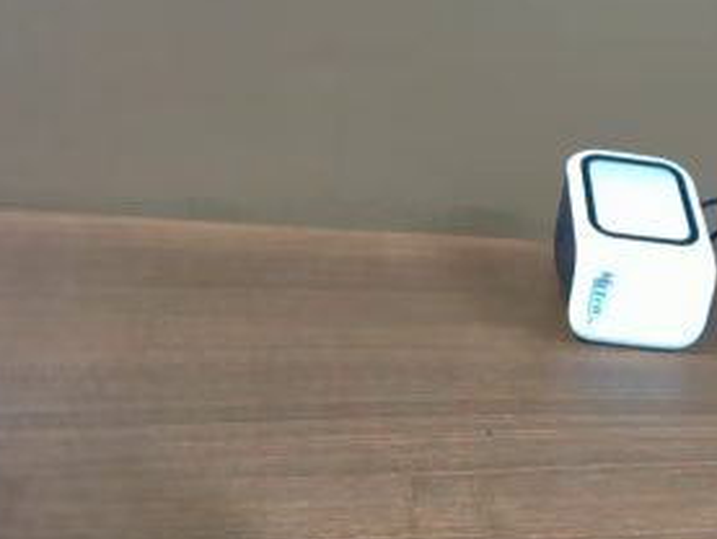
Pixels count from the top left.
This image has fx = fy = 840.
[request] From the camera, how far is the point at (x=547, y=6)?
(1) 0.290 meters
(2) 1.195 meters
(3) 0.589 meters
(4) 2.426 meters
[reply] (3) 0.589 meters
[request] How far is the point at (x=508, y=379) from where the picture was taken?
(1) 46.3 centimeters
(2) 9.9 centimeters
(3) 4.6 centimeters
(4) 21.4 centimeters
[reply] (1) 46.3 centimeters
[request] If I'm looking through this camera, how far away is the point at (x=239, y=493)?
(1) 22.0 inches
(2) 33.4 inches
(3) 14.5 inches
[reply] (3) 14.5 inches
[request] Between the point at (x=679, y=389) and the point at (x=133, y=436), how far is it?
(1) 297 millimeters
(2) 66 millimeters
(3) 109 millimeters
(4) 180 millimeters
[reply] (1) 297 millimeters
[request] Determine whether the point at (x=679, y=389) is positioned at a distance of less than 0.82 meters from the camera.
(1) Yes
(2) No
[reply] (1) Yes
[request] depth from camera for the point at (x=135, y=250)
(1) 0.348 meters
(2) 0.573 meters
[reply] (2) 0.573 meters
